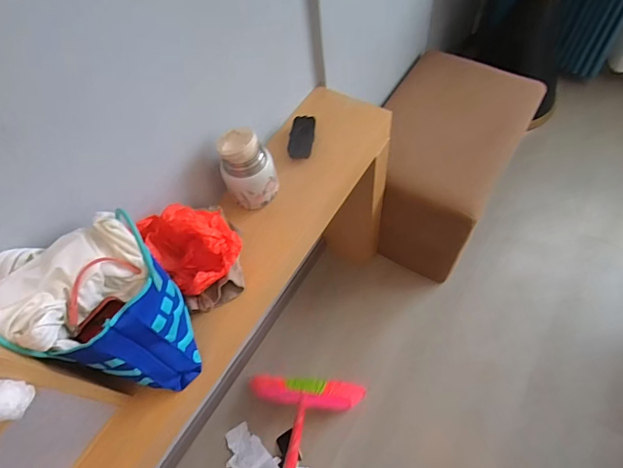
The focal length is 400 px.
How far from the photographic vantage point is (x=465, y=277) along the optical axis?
1413mm

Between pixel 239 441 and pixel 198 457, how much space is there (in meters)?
0.130

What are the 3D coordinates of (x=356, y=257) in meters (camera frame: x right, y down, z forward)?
(0.162, 0.084, 1.426)

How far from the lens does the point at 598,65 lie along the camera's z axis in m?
1.748

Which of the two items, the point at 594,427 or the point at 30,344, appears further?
the point at 594,427

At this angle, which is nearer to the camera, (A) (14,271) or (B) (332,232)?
(A) (14,271)

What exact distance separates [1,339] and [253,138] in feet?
1.449

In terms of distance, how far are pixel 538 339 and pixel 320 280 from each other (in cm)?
77.7

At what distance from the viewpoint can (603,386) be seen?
1228 mm

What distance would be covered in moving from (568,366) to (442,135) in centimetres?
85.8

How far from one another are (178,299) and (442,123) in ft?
3.388

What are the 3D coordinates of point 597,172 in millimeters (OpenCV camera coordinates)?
(1132, -246, 1566)

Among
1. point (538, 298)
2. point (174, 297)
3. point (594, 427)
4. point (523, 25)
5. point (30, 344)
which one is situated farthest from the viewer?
point (523, 25)

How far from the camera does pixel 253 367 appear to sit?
4.312 ft

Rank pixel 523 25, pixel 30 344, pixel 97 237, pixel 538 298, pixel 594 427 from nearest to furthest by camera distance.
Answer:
1. pixel 30 344
2. pixel 97 237
3. pixel 594 427
4. pixel 538 298
5. pixel 523 25

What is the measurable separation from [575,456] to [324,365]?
78.5cm

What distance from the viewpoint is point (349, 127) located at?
848 millimetres

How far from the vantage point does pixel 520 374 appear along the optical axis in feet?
4.333

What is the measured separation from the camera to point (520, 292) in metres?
1.450

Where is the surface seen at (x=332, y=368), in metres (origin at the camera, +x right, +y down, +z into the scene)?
(0.072, 0.469, 1.377)

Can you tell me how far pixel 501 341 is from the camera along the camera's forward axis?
4.543 feet

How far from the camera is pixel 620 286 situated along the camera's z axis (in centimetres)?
141.7

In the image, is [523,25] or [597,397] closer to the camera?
[597,397]
